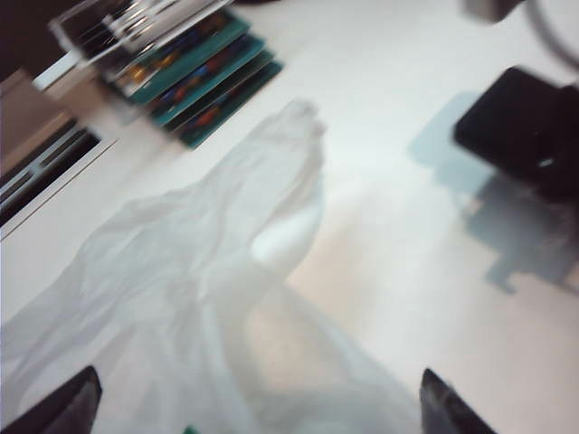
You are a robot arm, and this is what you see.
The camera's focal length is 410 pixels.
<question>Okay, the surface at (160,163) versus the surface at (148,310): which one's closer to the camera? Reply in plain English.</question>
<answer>The surface at (148,310) is closer to the camera.</answer>
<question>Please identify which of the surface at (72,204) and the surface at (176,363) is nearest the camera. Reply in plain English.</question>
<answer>The closer one is the surface at (176,363).</answer>
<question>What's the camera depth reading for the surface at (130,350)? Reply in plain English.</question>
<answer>0.145 m.</answer>
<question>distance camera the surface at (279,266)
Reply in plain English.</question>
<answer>Approximately 0.300 m.</answer>
